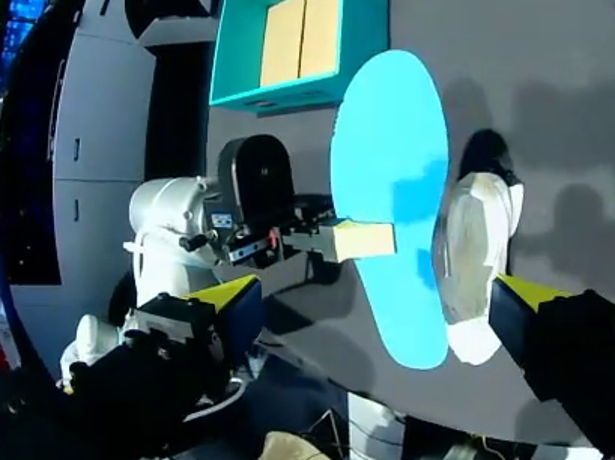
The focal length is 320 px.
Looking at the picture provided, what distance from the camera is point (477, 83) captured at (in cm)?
38.3

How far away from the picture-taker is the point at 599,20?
224 millimetres

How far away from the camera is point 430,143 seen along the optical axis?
186 millimetres

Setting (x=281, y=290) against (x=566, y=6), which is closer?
(x=566, y=6)

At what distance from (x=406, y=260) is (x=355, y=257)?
0.04 meters

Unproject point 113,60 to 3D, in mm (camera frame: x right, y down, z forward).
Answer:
(-1578, -1149, 1874)

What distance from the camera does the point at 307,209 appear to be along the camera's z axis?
276mm

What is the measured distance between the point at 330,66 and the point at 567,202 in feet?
1.61

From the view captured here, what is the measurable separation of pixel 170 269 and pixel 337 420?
1.99 meters

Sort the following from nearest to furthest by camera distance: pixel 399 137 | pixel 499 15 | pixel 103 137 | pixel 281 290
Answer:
1. pixel 399 137
2. pixel 499 15
3. pixel 281 290
4. pixel 103 137

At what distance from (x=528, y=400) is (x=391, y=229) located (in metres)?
0.45

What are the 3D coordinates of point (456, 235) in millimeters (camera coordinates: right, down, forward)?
(177, 11, 355)

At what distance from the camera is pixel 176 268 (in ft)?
1.22

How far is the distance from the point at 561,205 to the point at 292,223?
0.35m

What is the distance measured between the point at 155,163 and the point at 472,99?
2528mm

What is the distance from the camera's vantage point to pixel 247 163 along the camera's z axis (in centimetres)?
25.8

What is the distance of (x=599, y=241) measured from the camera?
0.29 m

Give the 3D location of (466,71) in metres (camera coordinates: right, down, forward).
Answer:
(0.234, -0.235, 0.390)

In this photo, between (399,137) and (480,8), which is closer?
(399,137)

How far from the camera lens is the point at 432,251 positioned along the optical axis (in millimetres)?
208

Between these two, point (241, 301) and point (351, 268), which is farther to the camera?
point (351, 268)

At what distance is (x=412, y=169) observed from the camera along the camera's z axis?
0.20 m

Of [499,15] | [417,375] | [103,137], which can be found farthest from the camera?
[103,137]
